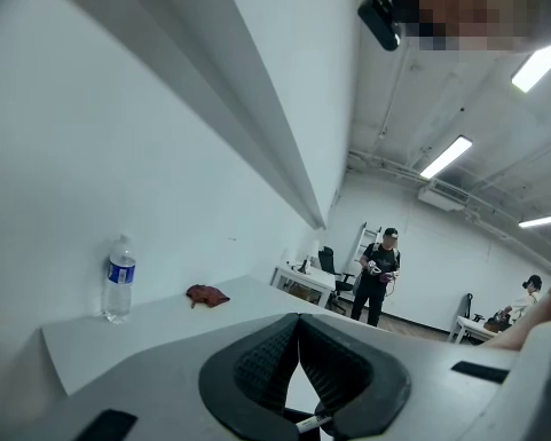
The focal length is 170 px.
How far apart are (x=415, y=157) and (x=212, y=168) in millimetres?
3251

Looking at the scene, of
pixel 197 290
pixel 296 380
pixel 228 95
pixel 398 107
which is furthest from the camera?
pixel 398 107

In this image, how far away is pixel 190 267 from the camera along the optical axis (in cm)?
56.6

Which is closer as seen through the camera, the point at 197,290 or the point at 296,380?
the point at 296,380

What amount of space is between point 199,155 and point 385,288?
2.197 m

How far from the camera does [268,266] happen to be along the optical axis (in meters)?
1.311

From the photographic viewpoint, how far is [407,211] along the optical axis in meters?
3.085

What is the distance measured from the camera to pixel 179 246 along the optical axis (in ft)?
1.623

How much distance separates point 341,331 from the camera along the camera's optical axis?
74 millimetres

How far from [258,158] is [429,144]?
9.276ft

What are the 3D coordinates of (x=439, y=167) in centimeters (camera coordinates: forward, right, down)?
(176.0, 223.9, -78.2)

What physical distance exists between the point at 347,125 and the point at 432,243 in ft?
10.269

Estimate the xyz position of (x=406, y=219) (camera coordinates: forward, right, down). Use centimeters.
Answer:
(307.3, 274.6, -5.9)

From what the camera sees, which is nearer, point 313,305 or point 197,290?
point 197,290

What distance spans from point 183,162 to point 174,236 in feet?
0.687

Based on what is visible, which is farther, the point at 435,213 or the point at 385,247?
the point at 435,213

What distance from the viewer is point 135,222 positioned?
347 millimetres

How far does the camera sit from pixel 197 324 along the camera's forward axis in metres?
0.439

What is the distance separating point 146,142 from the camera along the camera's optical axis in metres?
0.305

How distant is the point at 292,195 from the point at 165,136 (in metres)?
0.997

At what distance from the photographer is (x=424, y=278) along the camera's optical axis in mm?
2764

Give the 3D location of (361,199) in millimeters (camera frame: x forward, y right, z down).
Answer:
(3418, 1823, -462)

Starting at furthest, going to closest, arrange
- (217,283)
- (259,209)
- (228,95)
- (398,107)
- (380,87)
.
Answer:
(398,107), (380,87), (259,209), (217,283), (228,95)
